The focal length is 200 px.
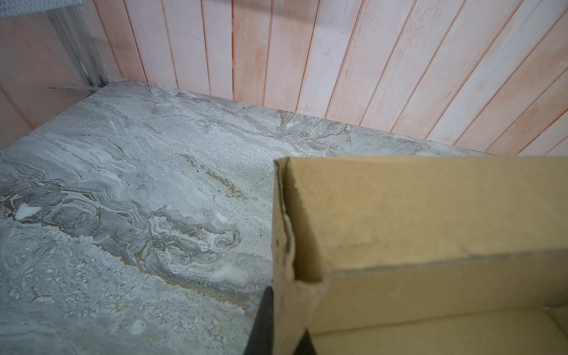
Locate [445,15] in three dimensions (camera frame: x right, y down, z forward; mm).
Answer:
(258, -242, 308)

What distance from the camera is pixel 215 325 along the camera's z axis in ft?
0.564

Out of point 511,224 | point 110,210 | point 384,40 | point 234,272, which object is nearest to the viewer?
point 511,224

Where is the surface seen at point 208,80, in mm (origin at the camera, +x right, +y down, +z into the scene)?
(-145, -197, 411)

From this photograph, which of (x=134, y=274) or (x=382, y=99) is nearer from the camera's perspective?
(x=134, y=274)

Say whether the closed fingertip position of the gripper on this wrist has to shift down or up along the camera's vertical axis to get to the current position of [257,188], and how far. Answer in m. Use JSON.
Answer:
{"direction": "up", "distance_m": 0.044}

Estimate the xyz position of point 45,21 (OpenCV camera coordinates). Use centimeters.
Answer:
(-39.2, -25.6, 33.6)

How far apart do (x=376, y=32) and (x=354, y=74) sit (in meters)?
0.064

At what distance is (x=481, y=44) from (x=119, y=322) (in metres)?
0.583

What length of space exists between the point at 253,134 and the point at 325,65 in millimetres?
182

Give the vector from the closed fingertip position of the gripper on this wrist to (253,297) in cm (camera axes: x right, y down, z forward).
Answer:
(-2.2, 5.1, 9.6)

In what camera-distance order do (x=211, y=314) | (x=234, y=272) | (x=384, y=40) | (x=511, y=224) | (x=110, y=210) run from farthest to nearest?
(x=384, y=40), (x=110, y=210), (x=234, y=272), (x=211, y=314), (x=511, y=224)

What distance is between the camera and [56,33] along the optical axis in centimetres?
35.2

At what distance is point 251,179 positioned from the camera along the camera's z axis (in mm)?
284

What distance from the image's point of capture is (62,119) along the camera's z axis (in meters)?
0.311

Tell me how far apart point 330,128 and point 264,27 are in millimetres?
206

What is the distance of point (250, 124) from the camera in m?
0.372

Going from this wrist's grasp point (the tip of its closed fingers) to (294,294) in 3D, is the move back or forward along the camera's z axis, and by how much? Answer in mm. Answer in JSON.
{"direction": "back", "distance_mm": 48}

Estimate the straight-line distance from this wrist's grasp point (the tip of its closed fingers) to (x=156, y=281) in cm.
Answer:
15.0

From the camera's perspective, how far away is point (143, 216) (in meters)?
0.226

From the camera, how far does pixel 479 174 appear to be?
8.8 centimetres

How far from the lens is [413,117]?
1.345 feet

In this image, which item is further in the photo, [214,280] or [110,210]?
[110,210]

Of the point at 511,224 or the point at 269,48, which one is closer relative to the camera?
the point at 511,224

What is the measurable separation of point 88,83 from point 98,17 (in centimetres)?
11.7

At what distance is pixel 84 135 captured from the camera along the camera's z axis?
29.6 cm

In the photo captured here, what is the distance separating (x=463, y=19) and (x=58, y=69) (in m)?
0.687
